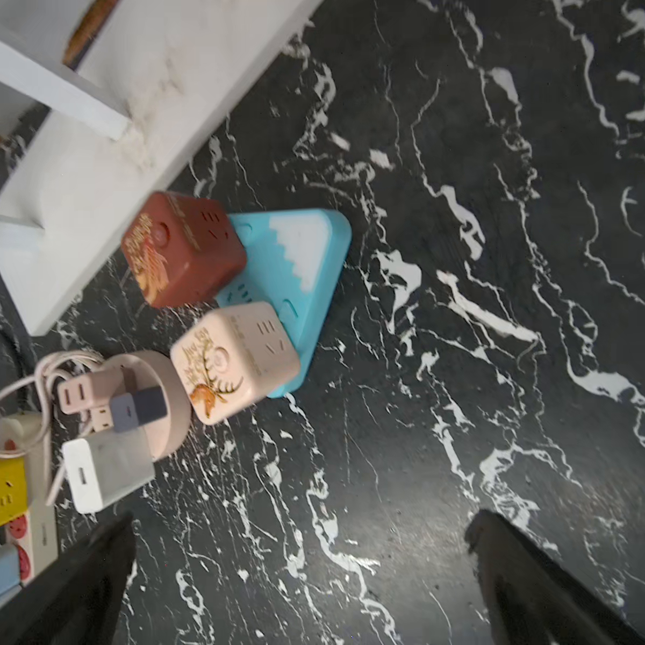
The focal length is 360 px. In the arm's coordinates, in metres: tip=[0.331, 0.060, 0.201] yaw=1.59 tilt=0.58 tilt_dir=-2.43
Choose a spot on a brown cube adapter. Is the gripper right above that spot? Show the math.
Brown cube adapter: pixel (184, 251)
Spot straight below the gripper: (404, 392)
Gap right in the image ≈ -0.124 m
Gap up in the image ≈ 0.090 m
Image right, in the arm's axes = (cos(yaw), sin(yaw)) = (cos(1.59), sin(1.59)) = (-0.019, 1.000)
Image up, in the arm's axes = (-sin(yaw), cos(yaw)) = (-1.000, -0.019)
Move = gap right × image right + gap up × image up = -0.124 × (-0.019, 1.000) + 0.090 × (-1.000, -0.019) = (-0.088, -0.126) m
New position = tip + move = (0.331, 0.060) + (-0.088, -0.126) = (0.243, -0.066) m
Distance to move = √((-0.088)² + (-0.126)²) = 0.154 m
Lined up (within 0.02 m)? 0.154 ≥ 0.02, so no
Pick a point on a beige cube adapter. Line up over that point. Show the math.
Beige cube adapter: pixel (234, 357)
Spot straight below the gripper: (404, 392)
Gap right in the image ≈ -0.086 m
Gap up in the image ≈ 0.030 m
Image right, in the arm's axes = (cos(yaw), sin(yaw)) = (cos(1.59), sin(1.59)) = (-0.019, 1.000)
Image up, in the arm's axes = (-sin(yaw), cos(yaw)) = (-1.000, -0.019)
Move = gap right × image right + gap up × image up = -0.086 × (-0.019, 1.000) + 0.030 × (-1.000, -0.019) = (-0.028, -0.087) m
New position = tip + move = (0.331, 0.060) + (-0.028, -0.087) = (0.303, -0.027) m
Distance to move = √((-0.028)² + (-0.087)²) = 0.091 m
Lined up to begin with (within 0.02 m)? 0.091 ≥ 0.02, so no
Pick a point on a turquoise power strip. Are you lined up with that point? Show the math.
Turquoise power strip: pixel (295, 243)
Spot straight below the gripper: (404, 392)
Gap right in the image ≈ -0.069 m
Gap up in the image ≈ 0.100 m
Image right, in the arm's axes = (cos(yaw), sin(yaw)) = (cos(1.59), sin(1.59)) = (-0.019, 1.000)
Image up, in the arm's axes = (-sin(yaw), cos(yaw)) = (-1.000, -0.019)
Move = gap right × image right + gap up × image up = -0.069 × (-0.019, 1.000) + 0.100 × (-1.000, -0.019) = (-0.099, -0.071) m
New position = tip + move = (0.331, 0.060) + (-0.099, -0.071) = (0.232, -0.011) m
Distance to move = √((-0.099)² + (-0.071)²) = 0.122 m
Lined up (within 0.02 m)? 0.122 ≥ 0.02, so no
